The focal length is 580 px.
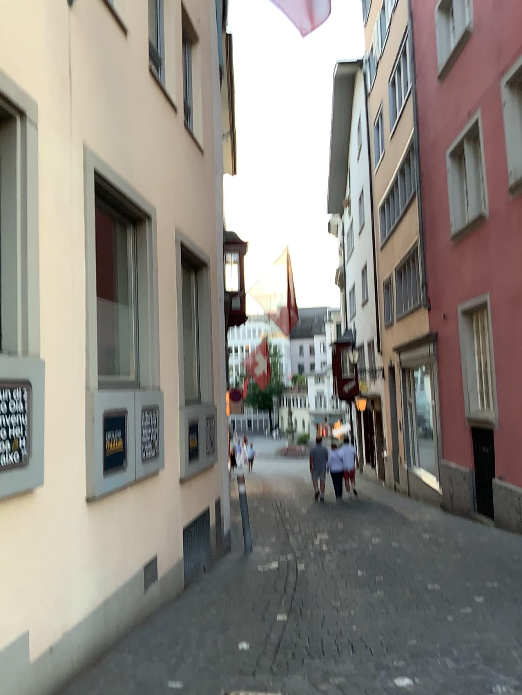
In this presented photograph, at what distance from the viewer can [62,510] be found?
3490 millimetres

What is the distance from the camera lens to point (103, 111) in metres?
4.43

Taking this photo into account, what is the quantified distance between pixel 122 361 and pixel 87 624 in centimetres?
196

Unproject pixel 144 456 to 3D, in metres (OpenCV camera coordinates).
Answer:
(-0.97, 0.98, 4.84)

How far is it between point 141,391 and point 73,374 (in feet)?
4.37

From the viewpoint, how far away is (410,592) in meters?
4.78

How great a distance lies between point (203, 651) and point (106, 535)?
1.04m

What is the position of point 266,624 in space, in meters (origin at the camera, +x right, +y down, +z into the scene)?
(0.05, 2.17, 4.38)

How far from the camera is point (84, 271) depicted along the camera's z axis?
3859mm

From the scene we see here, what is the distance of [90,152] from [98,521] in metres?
2.59

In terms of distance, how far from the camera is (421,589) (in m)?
4.82

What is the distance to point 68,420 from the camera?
3574 mm

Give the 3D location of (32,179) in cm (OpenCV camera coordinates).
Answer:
(-129, -92, 328)

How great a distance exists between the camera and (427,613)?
433 cm

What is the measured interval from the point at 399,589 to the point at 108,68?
493 cm

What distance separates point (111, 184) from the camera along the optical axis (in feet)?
14.8

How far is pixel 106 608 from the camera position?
404 centimetres
